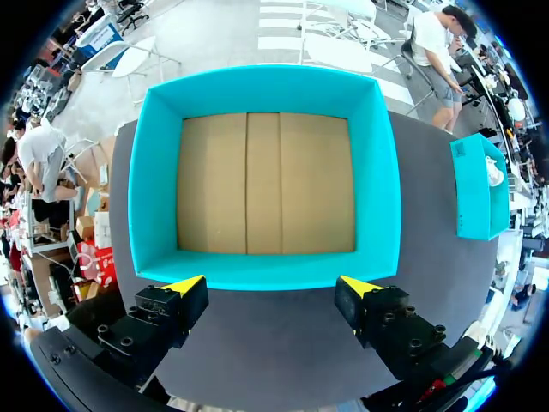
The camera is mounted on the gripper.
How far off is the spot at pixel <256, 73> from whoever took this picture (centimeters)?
~21.3 cm
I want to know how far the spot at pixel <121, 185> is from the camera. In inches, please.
~13.2 in
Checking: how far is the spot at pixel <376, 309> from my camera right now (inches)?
~2.4 in
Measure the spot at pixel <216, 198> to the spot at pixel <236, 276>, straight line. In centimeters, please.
~16.5 cm
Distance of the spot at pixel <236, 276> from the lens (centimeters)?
~22.2 cm
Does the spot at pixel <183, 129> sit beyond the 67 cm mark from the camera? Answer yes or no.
no
